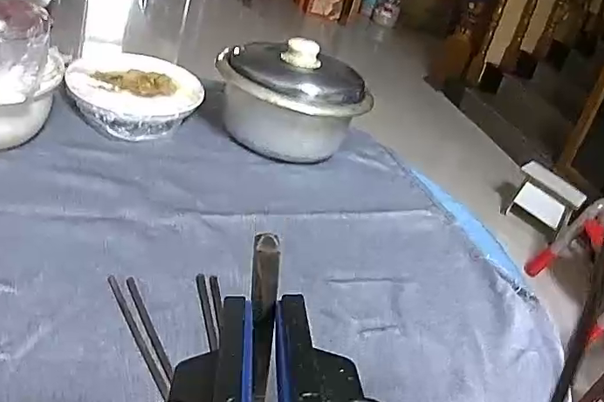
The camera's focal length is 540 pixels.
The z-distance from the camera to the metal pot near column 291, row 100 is 0.660m.
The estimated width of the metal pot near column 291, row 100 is 0.194m.
